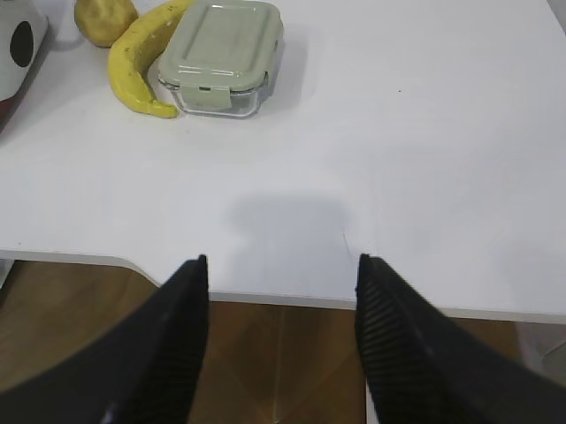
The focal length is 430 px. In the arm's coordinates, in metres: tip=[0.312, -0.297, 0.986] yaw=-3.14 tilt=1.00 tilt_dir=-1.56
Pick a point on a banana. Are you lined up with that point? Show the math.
Banana: pixel (144, 40)
Where the gripper would land if it went straight down: (278, 399)
Gap right in the picture ≈ -0.140 m
Gap up in the picture ≈ 0.353 m
Picture right, in the arm's axes = (cos(yaw), sin(yaw)) = (cos(-3.14), sin(-3.14)) = (-1.000, -0.002)
Picture up, in the arm's axes = (-sin(yaw), cos(yaw)) = (0.002, -1.000)
Move = gap right × picture right + gap up × picture up = -0.140 × (-1.000, -0.002) + 0.353 × (0.002, -1.000) = (0.141, -0.353) m
Goal = tip + move = (0.312, -0.297) + (0.141, -0.353) = (0.453, -0.650) m
Distance to move = √(0.141² + (-0.353)²) = 0.380 m
Lined up (within 0.02 m)? 0.380 ≥ 0.02, so no
